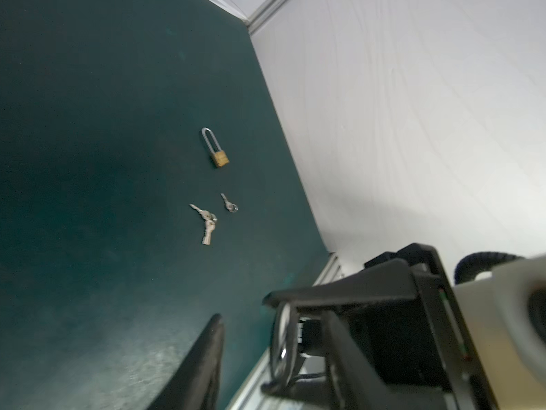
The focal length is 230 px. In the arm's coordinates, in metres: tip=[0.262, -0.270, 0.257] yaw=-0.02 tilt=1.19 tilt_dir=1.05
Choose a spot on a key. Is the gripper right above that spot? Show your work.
Key: at (210, 224)
Where the gripper would land: (77, 328)
Gap right in the image ~ 0.140 m
Gap up in the image ~ 0.144 m
Image right, in the arm's axes = (cos(yaw), sin(yaw)) = (cos(-0.02), sin(-0.02)) = (1.000, -0.020)
Image up, in the arm's axes = (-sin(yaw), cos(yaw)) = (0.020, 1.000)
Move = gap right * image right + gap up * image up = 0.140 * (1.000, -0.020) + 0.144 * (0.020, 1.000) = (0.143, 0.141) m
New position = tip + move = (0.262, -0.270) + (0.143, 0.141) = (0.405, -0.129) m
Length of the move = sqrt(0.143**2 + 0.141**2) = 0.201 m
Lined up (within 0.02 m)? 0.201 >= 0.02, so no
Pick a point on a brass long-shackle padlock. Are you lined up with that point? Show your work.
Brass long-shackle padlock: at (219, 157)
Where the gripper would land: (77, 328)
Gap right in the image ~ 0.134 m
Gap up in the image ~ 0.266 m
Image right, in the arm's axes = (cos(yaw), sin(yaw)) = (cos(-0.02), sin(-0.02)) = (1.000, -0.020)
Image up, in the arm's axes = (-sin(yaw), cos(yaw)) = (0.020, 1.000)
Move = gap right * image right + gap up * image up = 0.134 * (1.000, -0.020) + 0.266 * (0.020, 1.000) = (0.139, 0.263) m
New position = tip + move = (0.262, -0.270) + (0.139, 0.263) = (0.401, -0.007) m
Length of the move = sqrt(0.139**2 + 0.263**2) = 0.297 m
Lined up (within 0.02 m)? 0.297 >= 0.02, so no
